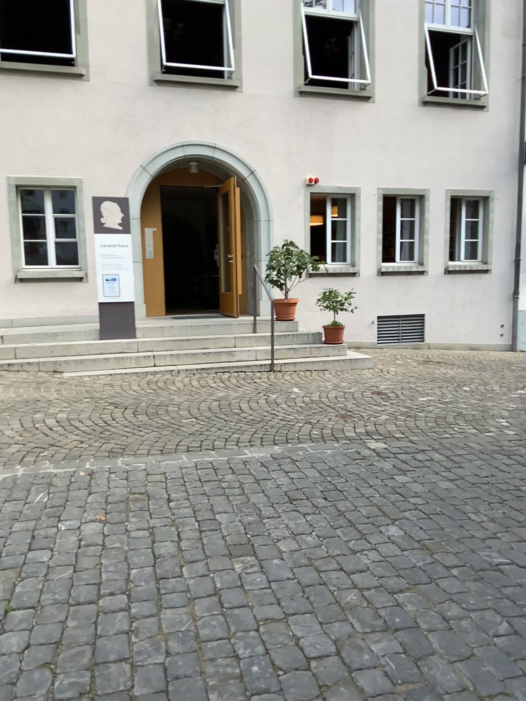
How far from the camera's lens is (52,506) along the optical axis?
11.4 feet

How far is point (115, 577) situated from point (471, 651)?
1522mm

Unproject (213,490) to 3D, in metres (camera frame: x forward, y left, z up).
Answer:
(3.81, 0.33, -0.93)

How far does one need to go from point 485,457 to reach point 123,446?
2.91 m

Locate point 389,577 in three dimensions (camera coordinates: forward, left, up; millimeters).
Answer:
(2668, -574, -1054)

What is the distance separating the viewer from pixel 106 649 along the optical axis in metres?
2.14

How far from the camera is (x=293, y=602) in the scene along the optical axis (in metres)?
2.45

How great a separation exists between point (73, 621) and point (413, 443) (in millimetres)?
3389

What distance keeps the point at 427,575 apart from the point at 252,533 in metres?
0.93

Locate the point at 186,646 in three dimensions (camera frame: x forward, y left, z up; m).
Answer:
(2.15, 0.29, -1.10)

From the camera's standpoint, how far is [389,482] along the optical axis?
4.03 meters

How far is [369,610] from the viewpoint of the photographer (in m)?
2.40

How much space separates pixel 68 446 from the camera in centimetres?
466

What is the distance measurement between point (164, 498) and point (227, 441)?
4.57 feet

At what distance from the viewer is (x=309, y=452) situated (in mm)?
4738

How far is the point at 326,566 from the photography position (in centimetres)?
277

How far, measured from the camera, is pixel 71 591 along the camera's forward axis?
8.25 ft
